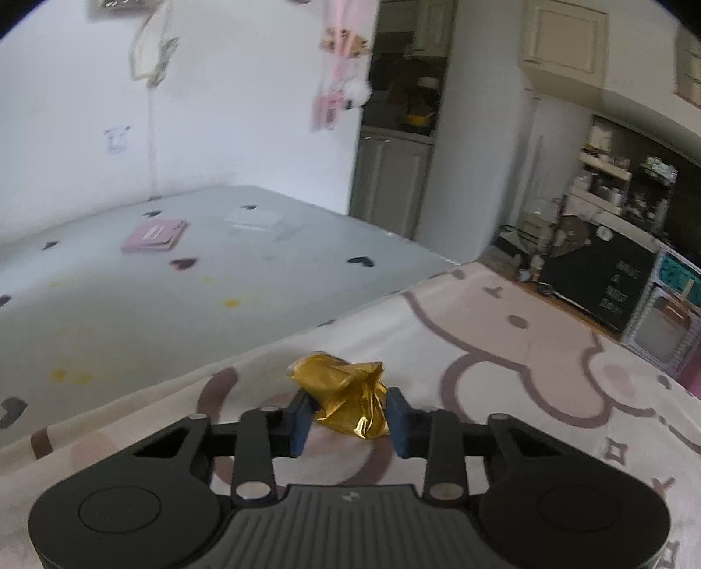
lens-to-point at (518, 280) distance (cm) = 171.6
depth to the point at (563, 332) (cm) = 29.6
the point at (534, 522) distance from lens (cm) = 4.5
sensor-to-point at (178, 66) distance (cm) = 42.3
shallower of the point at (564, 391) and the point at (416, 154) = point at (564, 391)
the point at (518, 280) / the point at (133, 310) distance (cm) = 189.7
